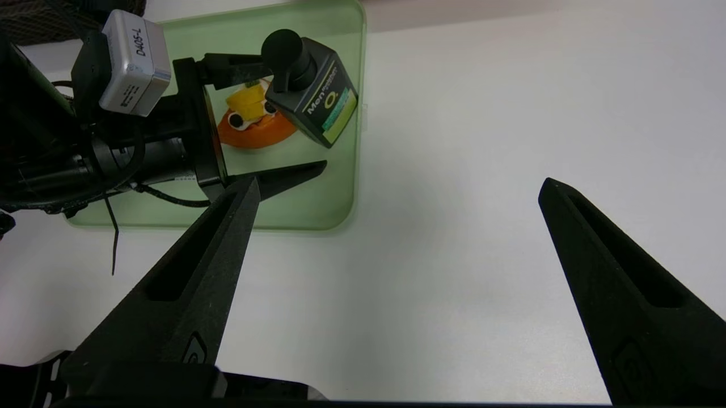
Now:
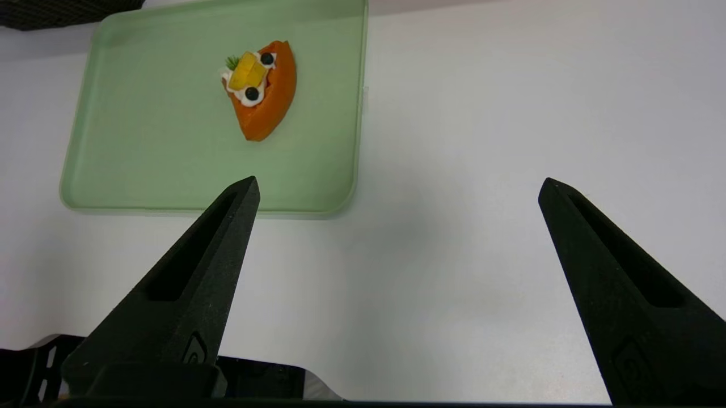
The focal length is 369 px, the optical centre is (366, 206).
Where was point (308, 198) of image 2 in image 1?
[309, 215]
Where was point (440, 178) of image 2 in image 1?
[439, 196]
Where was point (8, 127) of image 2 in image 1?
hidden
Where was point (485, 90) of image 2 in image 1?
[482, 108]
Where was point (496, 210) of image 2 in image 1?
[494, 228]
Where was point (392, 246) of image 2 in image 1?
[393, 264]
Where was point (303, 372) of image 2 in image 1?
[305, 387]
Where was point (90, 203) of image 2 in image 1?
[92, 220]
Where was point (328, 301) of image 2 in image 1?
[330, 318]
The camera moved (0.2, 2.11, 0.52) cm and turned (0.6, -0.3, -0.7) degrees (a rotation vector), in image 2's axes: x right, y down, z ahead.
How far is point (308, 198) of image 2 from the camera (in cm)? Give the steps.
Match in image 1: (309, 215)
Lens distortion: small
Without the rotation = (309, 215) rotated by (-0.6, 0.3, 0.7) degrees = (311, 218)
Parallax in y = 218 - 198 = 20 px
Pixels from centre = 218 - 206 = 12 px
Depth = (focal length * move down - pixels from centre * move ahead) / parallax = (369 * 2.11 - 12 * 0.52) / 20 = (778.59 - 6.24) / 20 = 772.35 / 20 = 38.6 cm
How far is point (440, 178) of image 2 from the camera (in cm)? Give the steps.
Match in image 1: (439, 196)
Lens distortion: small
Without the rotation = (439, 196) rotated by (-0.6, 0.3, 0.7) degrees = (441, 201)
Parallax in y = 201 - 178 = 23 px
Pixels from centre = 201 - 206 = -5 px
Depth = (focal length * move down - pixels from centre * move ahead) / parallax = (369 * 2.11 - (-5) * 0.52) / 23 = (778.59 - (-2.6)) / 23 = 781.19 / 23 = 34.0 cm
